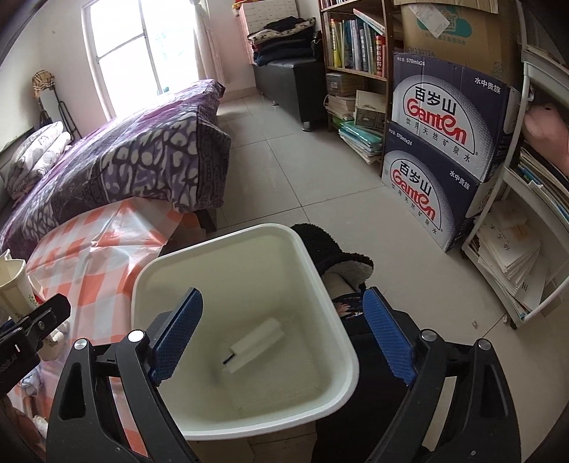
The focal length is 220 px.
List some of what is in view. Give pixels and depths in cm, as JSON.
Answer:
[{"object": "white plastic bin", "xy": [244, 320], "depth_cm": 38.5}]

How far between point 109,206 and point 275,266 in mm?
425

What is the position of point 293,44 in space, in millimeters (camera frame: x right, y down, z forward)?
(67, -1369, 1187)

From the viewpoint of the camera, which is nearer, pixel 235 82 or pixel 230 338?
pixel 230 338

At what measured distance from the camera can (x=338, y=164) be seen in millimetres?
845

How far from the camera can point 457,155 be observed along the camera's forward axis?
0.377 m

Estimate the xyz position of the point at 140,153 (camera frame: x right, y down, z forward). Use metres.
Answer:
(-0.340, -0.184, 0.417)

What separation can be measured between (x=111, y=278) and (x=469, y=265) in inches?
31.18

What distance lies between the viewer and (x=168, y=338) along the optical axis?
71 millimetres

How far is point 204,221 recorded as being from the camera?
619 millimetres

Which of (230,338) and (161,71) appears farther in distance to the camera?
(161,71)

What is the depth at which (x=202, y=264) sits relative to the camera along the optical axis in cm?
27.4

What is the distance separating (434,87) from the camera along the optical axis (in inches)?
13.63

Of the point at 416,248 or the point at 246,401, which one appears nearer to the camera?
the point at 246,401

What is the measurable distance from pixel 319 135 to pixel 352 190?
1.622 feet

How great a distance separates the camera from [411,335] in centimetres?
6.8

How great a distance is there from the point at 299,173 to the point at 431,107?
541mm

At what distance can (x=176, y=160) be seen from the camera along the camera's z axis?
428 mm
